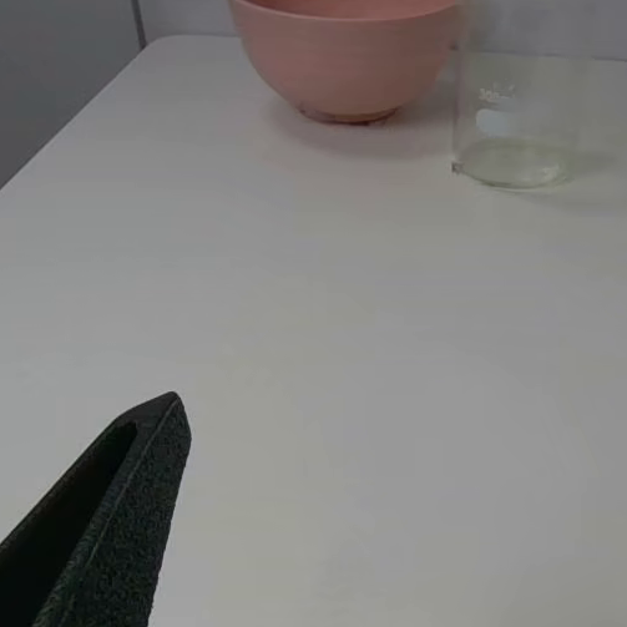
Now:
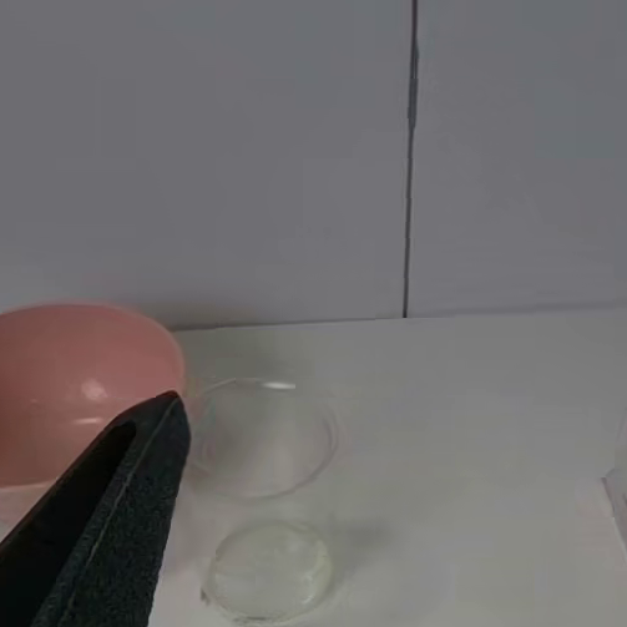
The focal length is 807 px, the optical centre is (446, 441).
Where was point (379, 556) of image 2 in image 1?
[609, 171]
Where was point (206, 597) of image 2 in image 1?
[457, 168]
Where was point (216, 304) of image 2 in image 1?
[471, 8]
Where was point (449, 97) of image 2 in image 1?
out of view
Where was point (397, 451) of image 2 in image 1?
out of view
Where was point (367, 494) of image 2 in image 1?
[598, 137]
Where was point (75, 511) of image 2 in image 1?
on the gripper
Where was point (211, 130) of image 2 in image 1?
out of view
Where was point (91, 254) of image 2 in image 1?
out of view
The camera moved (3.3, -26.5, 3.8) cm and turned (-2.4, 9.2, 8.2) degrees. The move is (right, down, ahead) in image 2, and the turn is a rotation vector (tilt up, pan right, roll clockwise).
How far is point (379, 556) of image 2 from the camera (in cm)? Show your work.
Match in image 1: (609, 171)
Lens distortion: small
With the camera's turn undone = (609, 171) rotated by (2.4, -9.2, -8.2) degrees = (437, 126)
Disparity in y = 126 − 556 = -430 px
Pixels from centre = 126 − 441 = -315 px
Depth = (focal length × move down − pixels from centre × move ahead) / disparity = (807 × (-26.5) − (-315) × 3.8) / (-430) = (-21385.5 − (-1197)) / (-430) = -20188.5 / (-430) = 47.0 cm
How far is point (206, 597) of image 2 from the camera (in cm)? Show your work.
Match in image 1: (457, 168)
Lens distortion: small
With the camera's turn undone = (457, 168) rotated by (2.4, -9.2, -8.2) degrees = (283, 136)
Disparity in y = 136 − 597 = -461 px
Pixels from centre = 136 − 441 = -305 px
Depth = (focal length × move down − pixels from centre × move ahead) / disparity = (807 × (-26.5) − (-305) × 3.8) / (-461) = (-21385.5 − (-1159)) / (-461) = -20226.5 / (-461) = 43.9 cm
